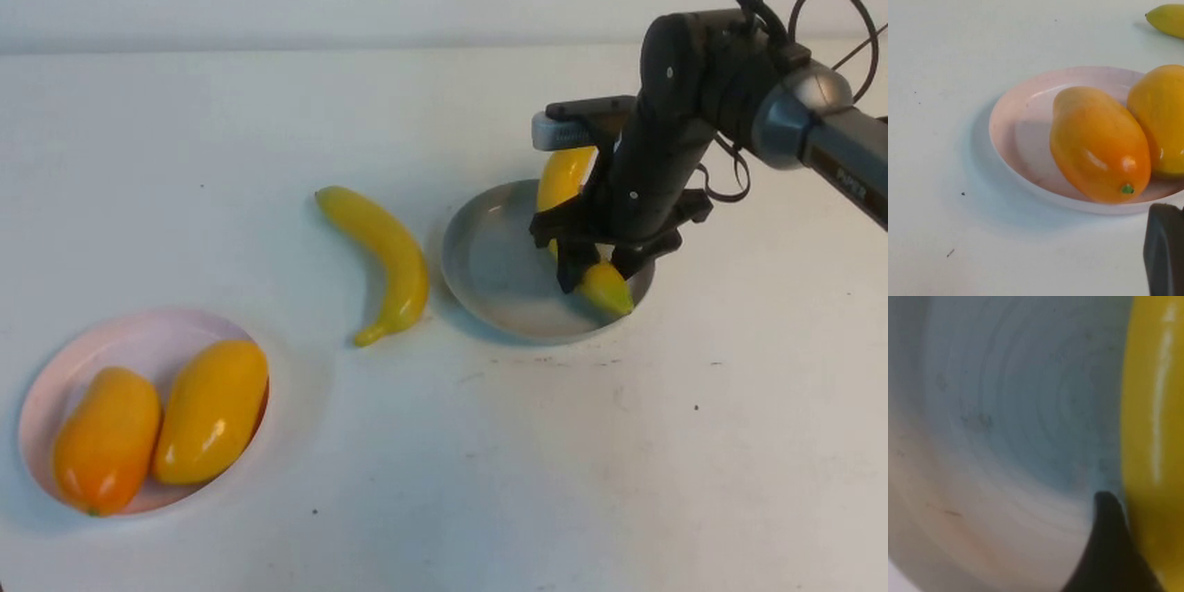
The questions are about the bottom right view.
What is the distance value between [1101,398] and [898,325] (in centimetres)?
7.7

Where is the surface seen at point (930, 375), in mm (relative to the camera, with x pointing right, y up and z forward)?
(-39, 25, 138)

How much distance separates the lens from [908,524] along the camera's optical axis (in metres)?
0.153

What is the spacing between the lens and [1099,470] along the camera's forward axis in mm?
140

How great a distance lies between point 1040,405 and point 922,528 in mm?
71

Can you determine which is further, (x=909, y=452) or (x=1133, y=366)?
(x=909, y=452)

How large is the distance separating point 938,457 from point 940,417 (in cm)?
1.6

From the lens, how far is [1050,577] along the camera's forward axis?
0.501 ft

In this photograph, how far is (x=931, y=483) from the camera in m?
0.148

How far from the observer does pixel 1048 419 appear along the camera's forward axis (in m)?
0.137

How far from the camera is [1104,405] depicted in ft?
0.438

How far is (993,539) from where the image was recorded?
15.1 cm

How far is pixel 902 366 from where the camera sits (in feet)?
0.454

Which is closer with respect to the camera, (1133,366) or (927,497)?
(1133,366)

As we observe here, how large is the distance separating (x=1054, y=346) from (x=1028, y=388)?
17mm

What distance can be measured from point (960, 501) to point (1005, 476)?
21 mm

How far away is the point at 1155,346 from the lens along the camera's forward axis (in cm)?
10.7

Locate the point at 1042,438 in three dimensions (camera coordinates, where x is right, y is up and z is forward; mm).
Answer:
(2, 2, 139)

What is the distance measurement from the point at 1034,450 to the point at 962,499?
0.117 feet

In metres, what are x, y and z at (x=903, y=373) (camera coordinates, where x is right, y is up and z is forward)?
(-0.049, 0.026, 0.139)
